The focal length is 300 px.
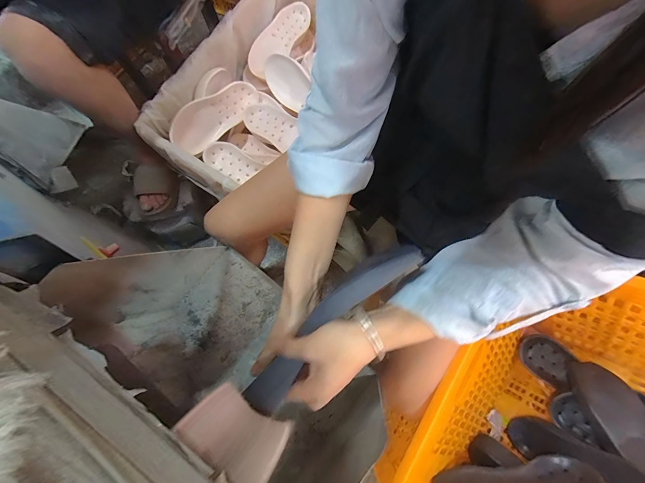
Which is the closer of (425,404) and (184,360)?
(425,404)

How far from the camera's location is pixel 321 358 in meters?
0.28

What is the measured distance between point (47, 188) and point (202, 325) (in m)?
0.46

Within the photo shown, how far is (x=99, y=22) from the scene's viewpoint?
0.52m

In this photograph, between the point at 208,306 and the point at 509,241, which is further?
the point at 208,306

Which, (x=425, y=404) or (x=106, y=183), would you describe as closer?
(x=425, y=404)

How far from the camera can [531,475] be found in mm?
562

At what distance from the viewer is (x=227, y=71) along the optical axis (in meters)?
0.82

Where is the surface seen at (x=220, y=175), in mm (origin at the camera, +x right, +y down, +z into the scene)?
(-234, -151, 692)

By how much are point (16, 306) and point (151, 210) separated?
74.8cm

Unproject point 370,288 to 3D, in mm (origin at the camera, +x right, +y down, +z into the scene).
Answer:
(45, 44, 284)

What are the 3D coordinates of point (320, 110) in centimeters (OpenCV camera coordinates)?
(-0.2, -13.8, 31.8)

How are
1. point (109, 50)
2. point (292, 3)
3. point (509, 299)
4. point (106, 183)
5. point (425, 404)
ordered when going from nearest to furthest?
point (509, 299) → point (425, 404) → point (109, 50) → point (292, 3) → point (106, 183)

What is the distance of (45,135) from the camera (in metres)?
0.61

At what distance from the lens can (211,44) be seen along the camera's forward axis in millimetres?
749

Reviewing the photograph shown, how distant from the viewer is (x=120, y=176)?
110.4cm

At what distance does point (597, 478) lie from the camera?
53.2cm

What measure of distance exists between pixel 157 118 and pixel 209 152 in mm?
138

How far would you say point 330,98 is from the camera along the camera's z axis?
0.962 feet

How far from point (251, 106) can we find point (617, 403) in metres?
1.07

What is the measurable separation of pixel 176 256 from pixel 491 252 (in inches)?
17.75

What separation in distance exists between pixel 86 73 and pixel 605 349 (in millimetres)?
1165

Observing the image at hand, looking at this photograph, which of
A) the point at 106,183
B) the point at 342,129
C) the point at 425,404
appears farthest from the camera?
the point at 106,183
